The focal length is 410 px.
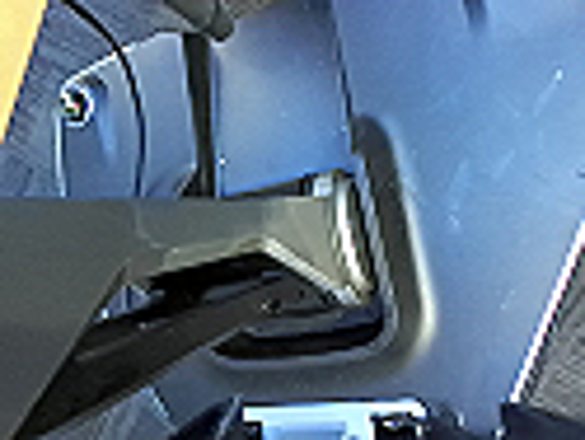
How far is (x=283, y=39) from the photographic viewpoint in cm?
50.7

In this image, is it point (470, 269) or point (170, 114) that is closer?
point (470, 269)

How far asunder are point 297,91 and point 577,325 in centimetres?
49.1

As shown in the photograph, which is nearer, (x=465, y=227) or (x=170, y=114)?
(x=465, y=227)

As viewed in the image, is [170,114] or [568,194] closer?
[568,194]

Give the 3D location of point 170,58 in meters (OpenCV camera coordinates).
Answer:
(-0.153, -0.204, 0.521)

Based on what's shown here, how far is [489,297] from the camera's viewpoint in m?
0.35

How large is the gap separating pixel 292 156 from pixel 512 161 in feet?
0.74

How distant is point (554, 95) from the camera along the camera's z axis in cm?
34.4

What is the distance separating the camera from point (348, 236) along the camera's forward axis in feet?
1.15

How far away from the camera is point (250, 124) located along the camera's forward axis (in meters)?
0.50

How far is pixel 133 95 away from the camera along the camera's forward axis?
0.53 metres

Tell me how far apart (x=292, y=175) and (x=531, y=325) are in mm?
277

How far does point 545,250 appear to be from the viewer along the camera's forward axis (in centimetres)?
33.6

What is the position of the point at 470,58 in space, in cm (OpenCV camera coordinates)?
(16.6, -15.0, 37.5)

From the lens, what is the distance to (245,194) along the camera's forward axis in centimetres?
48.6

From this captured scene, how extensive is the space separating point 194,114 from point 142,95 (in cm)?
8.3

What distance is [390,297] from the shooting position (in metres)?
0.38

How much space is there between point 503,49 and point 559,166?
0.12 metres

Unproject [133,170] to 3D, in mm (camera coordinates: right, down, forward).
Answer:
(-205, -64, 537)

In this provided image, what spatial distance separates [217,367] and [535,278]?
1.084 feet
